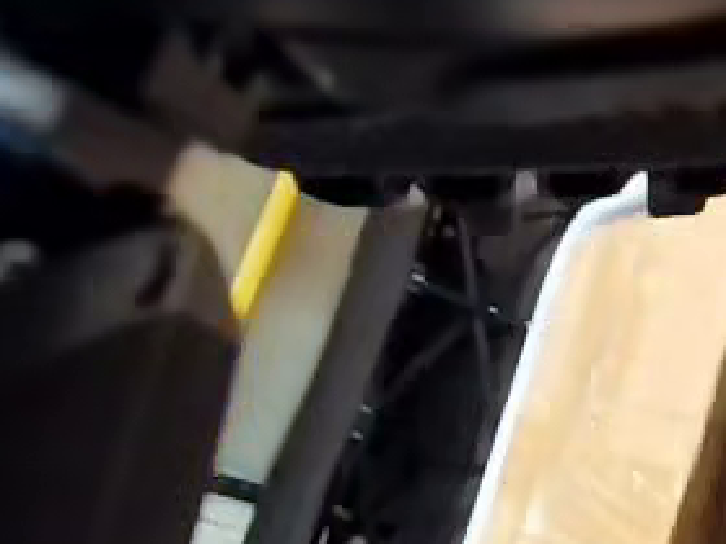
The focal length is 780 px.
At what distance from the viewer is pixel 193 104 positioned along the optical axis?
0.062 meters

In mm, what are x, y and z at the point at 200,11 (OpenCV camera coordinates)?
(-10, -17, 54)

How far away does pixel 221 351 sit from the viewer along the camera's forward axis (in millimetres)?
74

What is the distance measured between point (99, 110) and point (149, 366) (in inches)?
0.81

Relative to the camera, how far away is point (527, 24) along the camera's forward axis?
0.177ft

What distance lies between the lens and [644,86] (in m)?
0.061

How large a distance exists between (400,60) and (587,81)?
1.5 centimetres

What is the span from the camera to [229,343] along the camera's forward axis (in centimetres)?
7.4

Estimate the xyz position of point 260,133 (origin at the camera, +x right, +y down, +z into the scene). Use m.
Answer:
(-0.008, -0.011, 0.068)

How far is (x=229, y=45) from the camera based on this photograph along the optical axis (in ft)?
0.186

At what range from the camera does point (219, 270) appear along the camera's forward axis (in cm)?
7.2

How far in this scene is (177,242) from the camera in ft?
0.214

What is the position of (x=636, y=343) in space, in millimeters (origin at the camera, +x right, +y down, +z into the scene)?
(101, 27, 280)

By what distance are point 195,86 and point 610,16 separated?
30 millimetres

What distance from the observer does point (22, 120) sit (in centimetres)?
5.8
